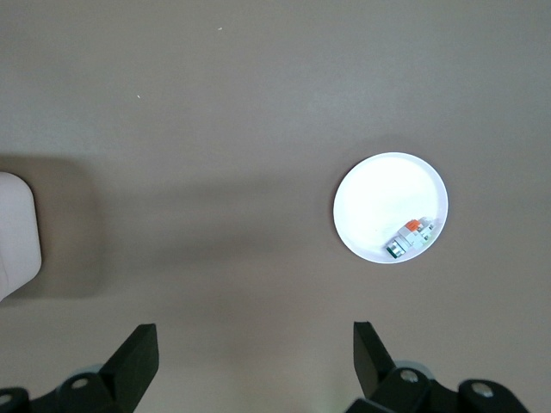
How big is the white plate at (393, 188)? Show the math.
Physical size ≈ 18.4 cm
Opposite edges: (334, 207), (447, 207)
Size in the image = 447 − 334 = 113 px
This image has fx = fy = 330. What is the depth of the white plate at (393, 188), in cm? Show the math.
Depth = focal length × physical size / size in the image = 330 × 18.4 / 113 = 53.7 cm
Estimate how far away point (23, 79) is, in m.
0.533
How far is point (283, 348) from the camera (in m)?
0.617
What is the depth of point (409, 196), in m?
0.547
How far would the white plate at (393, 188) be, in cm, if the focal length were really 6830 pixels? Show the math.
Depth = focal length × physical size / size in the image = 6830 × 18.4 / 113 = 1112.1 cm
